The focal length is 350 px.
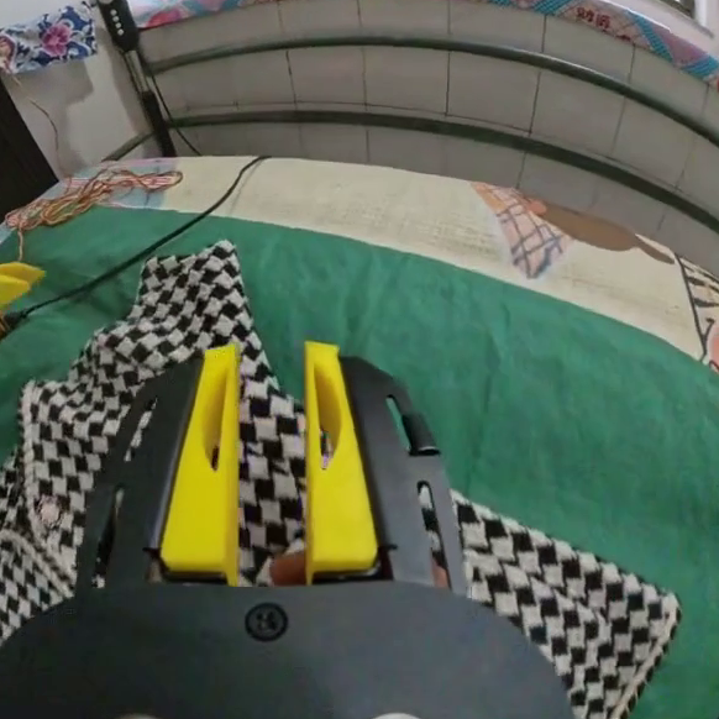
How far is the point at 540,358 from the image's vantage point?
35.5 centimetres

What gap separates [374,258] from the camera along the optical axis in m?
0.433

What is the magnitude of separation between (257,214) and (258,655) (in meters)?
0.572

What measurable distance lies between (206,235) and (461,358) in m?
0.398

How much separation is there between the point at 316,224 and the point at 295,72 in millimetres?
818

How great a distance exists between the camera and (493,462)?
30.0 cm

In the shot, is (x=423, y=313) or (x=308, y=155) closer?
(x=423, y=313)

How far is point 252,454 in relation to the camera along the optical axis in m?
0.262

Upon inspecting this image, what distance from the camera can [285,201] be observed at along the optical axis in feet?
1.759

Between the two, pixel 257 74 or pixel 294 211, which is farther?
pixel 257 74

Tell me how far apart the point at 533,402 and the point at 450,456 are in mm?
105

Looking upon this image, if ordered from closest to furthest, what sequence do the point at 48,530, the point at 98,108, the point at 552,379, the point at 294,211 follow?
1. the point at 48,530
2. the point at 552,379
3. the point at 294,211
4. the point at 98,108

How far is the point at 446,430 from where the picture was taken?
0.315 meters

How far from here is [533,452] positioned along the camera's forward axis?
304 mm

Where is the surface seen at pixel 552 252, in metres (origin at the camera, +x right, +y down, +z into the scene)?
(0.290, -0.152, 0.470)

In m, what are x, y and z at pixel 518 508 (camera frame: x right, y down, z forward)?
(0.142, 0.125, 0.276)

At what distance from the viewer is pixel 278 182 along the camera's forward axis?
582 millimetres

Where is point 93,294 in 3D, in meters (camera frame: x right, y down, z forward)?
(-0.405, -0.104, 0.424)

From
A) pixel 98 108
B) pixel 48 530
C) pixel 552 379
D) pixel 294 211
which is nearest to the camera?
pixel 48 530

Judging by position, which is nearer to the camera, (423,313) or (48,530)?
(48,530)

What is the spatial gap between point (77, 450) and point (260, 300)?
10.23 inches

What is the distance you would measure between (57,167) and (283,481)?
143.0 cm

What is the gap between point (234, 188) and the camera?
0.566 metres
